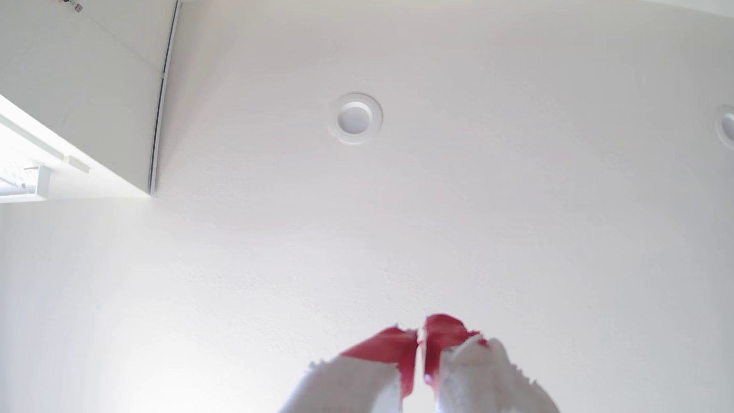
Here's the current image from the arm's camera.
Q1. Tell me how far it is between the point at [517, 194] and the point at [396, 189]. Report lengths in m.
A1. 0.28m

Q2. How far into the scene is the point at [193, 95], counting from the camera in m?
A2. 1.45m

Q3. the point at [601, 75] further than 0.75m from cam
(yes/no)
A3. Yes

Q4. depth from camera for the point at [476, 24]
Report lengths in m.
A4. 1.45m

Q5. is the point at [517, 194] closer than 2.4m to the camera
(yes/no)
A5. Yes

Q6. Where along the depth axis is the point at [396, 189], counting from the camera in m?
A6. 1.35m

